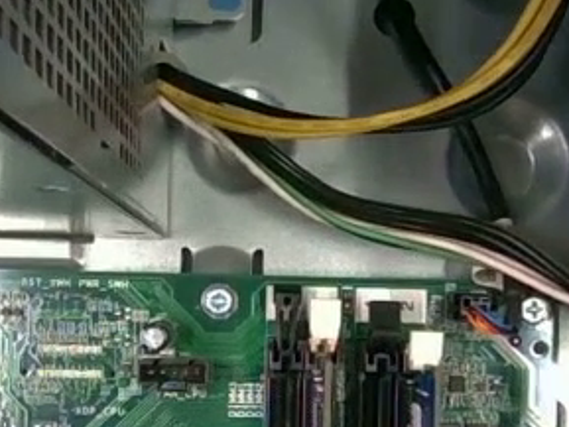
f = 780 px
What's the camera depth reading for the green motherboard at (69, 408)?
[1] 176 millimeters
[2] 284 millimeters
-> [1]
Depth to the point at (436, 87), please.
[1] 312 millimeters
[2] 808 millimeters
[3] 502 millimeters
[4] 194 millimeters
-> [4]
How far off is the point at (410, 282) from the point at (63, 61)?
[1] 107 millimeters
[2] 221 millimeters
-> [1]
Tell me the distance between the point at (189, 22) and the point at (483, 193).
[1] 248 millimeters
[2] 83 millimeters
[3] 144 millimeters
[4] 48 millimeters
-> [2]
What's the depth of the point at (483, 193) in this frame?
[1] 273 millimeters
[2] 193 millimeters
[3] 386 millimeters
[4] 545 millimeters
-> [2]
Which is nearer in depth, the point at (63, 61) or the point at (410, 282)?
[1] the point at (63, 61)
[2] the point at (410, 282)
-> [1]
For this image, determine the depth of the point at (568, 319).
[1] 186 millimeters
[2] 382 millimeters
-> [1]
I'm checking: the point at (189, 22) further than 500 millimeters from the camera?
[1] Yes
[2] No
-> [2]
